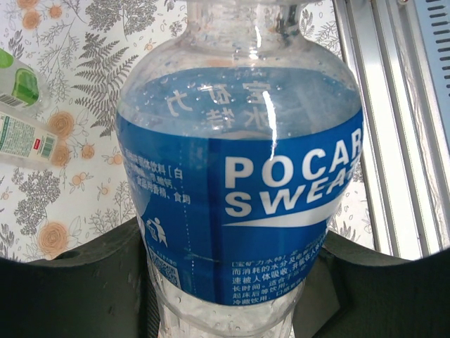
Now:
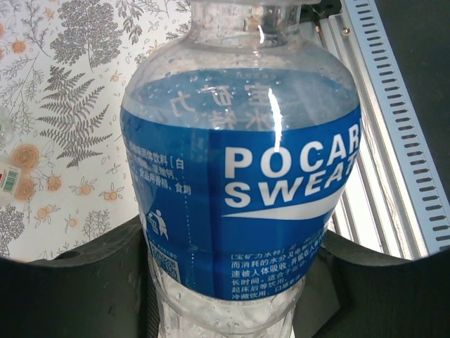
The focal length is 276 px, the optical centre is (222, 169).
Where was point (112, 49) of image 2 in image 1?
[147, 16]
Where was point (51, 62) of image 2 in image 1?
[86, 28]
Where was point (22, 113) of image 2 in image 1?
[59, 80]
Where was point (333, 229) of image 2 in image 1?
[368, 217]
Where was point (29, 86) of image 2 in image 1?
[65, 53]
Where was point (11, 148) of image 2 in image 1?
[48, 115]
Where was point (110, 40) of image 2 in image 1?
[145, 6]
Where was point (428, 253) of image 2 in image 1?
out of view
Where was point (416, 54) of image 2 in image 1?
out of view
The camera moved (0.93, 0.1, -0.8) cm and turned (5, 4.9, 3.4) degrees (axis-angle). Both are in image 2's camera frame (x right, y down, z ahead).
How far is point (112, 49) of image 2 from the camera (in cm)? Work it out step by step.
In image 1: (147, 16)
Lens distortion: small
With the camera's turn undone = (147, 16) rotated by (-5, -4.9, -3.4) degrees = (117, 48)
Disparity in x = 117 - 112 = 5 px, too small to triangulate
Depth by eye ≈ 39.0 cm
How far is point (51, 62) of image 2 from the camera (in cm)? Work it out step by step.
In image 1: (86, 28)
Lens distortion: small
With the camera's turn undone = (86, 28) rotated by (-5, -4.9, -3.4) degrees = (54, 60)
Disparity in x = 54 - 51 = 3 px, too small to triangulate
Depth by eye ≈ 39.1 cm
